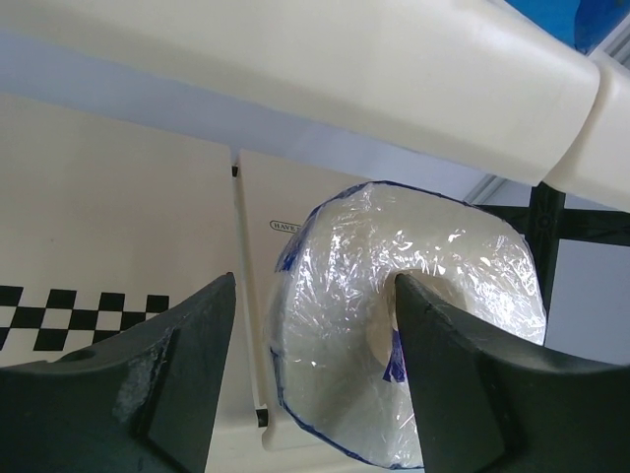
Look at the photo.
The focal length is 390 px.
[request] Estimate depth: pixel x=4, y=308. Roughly is fine. Spell it out.
[reply] nineteen centimetres
[request] Find the depth of pixel x=301, y=91. Roughly is fine. Spell it out.
[reply] six centimetres
[request] Depth estimate for pixel x=430, y=321, please. Roughly is fine. Spell it out.
[reply] eleven centimetres
[request] Based on this photo, what's the distance between pixel x=151, y=404 and pixel x=430, y=321? Roughly is fine. Spell it out.
[reply] seven centimetres
[request] please estimate depth for pixel x=590, y=134
Roughly is fine. Spell it out.
[reply] eight centimetres
